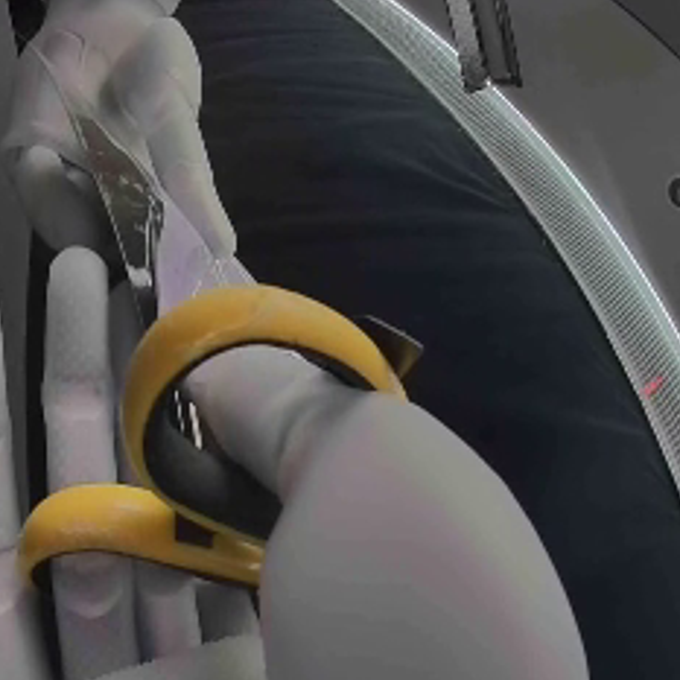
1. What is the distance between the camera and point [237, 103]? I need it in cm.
144
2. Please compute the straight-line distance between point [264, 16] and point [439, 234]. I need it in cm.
165
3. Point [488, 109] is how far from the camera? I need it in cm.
164
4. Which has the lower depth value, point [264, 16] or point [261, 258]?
point [261, 258]
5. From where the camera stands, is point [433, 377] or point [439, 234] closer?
point [433, 377]
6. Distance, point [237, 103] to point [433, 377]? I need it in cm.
111
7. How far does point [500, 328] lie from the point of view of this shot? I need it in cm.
115
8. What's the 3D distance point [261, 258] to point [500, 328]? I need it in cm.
71
